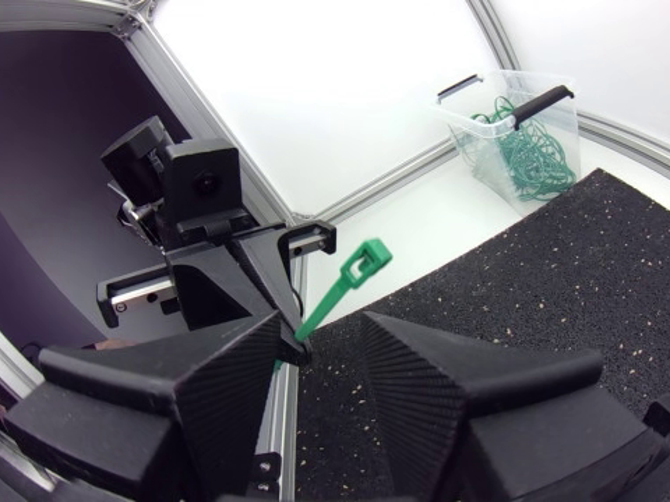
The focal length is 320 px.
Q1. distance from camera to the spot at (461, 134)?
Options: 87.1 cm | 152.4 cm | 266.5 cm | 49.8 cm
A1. 49.8 cm

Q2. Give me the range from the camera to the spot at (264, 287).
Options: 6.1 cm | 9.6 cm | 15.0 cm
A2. 15.0 cm

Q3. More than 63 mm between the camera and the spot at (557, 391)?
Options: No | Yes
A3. No

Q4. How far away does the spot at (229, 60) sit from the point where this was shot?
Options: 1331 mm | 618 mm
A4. 618 mm

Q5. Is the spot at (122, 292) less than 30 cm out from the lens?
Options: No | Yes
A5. Yes

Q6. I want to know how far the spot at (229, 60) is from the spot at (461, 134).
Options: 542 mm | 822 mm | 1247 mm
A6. 542 mm

